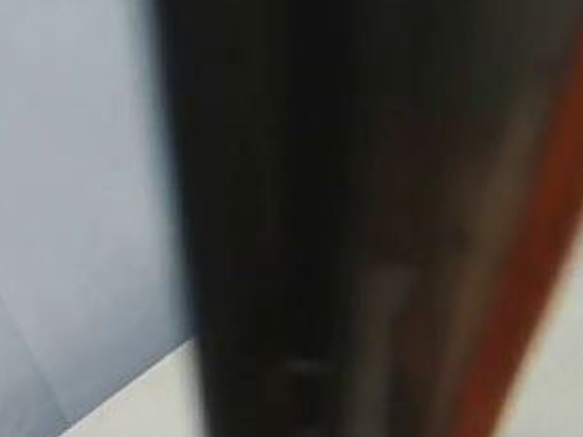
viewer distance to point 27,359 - 0.717 metres
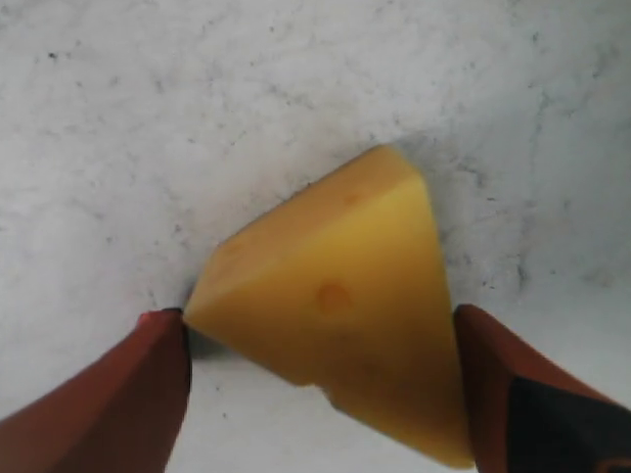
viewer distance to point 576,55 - 0.114 metres
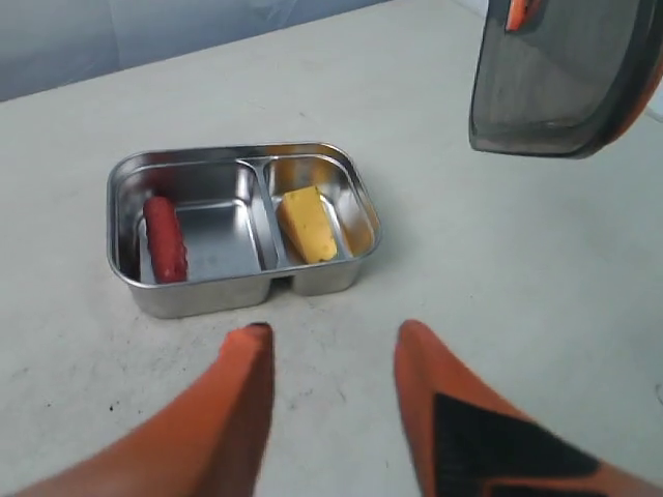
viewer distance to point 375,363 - 0.417 metres
